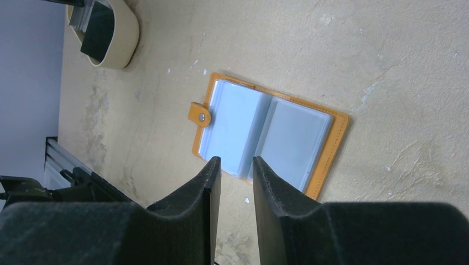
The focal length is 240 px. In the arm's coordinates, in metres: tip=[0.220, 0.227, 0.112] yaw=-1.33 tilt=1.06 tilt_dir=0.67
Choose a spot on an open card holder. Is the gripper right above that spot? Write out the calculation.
Open card holder: pixel (287, 140)
Where the gripper would land: (295, 154)
Offset right in the picture ≈ -0.007 m
Offset up in the picture ≈ 0.013 m
Picture right, in the arm's axes = (cos(yaw), sin(yaw)) = (cos(-1.33), sin(-1.33)) = (0.238, -0.971)
Picture up, in the arm's axes = (-sin(yaw), cos(yaw)) = (0.971, 0.238)
Move = offset right * picture right + offset up * picture up = -0.007 * (0.238, -0.971) + 0.013 * (0.971, 0.238) = (0.011, 0.010) m
Target = tip + move = (0.220, 0.227) + (0.011, 0.010) = (0.231, 0.237) m
Distance to move = sqrt(0.011^2 + 0.010^2) = 0.015 m
Lined up (within 0.02 m)? 0.015 < 0.02, so yes
